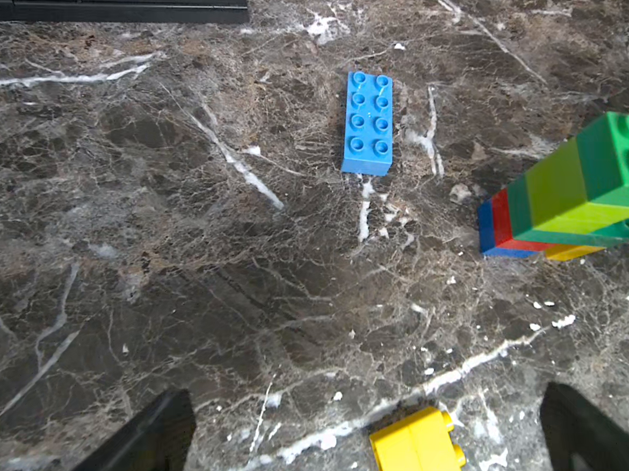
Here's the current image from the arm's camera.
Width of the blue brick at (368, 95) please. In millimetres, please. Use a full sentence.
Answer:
The breadth of the blue brick at (368, 95) is about 32 mm.
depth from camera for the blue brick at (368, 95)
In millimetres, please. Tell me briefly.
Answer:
The blue brick at (368, 95) sits 247 mm from the camera.
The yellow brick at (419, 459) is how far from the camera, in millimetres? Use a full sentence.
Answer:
The yellow brick at (419, 459) is at a depth of 182 mm.
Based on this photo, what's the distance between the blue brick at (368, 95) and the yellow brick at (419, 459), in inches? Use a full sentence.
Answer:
The vector from the blue brick at (368, 95) to the yellow brick at (419, 459) has a length of 7.9 in.
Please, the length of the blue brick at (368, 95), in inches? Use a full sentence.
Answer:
From one end to the other, the blue brick at (368, 95) is roughly 2.6 in.
